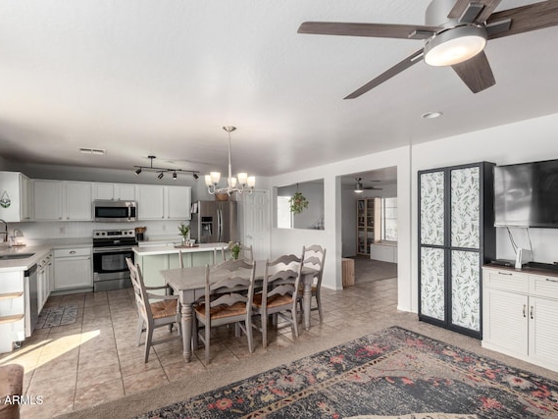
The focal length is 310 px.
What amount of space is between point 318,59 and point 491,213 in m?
2.81

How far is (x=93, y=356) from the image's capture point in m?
3.26

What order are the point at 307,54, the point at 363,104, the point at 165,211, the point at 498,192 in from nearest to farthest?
the point at 307,54
the point at 363,104
the point at 498,192
the point at 165,211

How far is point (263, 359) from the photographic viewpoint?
311cm

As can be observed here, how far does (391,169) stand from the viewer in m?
5.50

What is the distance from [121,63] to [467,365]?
3.82 meters

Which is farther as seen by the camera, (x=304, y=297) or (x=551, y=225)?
(x=304, y=297)

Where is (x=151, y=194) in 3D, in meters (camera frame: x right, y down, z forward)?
(-2.80, -0.32, 6.86)

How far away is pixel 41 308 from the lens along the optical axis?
4694 mm

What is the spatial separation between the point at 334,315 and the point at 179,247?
8.88 feet

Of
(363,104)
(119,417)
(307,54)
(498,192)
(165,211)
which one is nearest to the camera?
(307,54)

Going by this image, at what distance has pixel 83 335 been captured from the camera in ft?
12.6

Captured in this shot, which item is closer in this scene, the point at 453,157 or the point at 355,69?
the point at 355,69

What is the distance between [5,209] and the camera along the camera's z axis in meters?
4.77

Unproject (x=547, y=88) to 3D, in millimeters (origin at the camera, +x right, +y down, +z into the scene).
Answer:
(2191, -983, 2448)

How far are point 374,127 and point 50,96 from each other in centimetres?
313

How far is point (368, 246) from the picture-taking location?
10.2 metres

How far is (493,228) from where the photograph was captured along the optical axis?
3.52 metres

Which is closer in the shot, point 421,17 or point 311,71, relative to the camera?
point 421,17

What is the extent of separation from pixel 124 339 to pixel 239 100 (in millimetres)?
3069

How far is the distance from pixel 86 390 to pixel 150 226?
476 cm

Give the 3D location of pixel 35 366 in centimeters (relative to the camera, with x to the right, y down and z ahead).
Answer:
(-237, 153, 307)

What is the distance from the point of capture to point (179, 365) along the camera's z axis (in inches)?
119
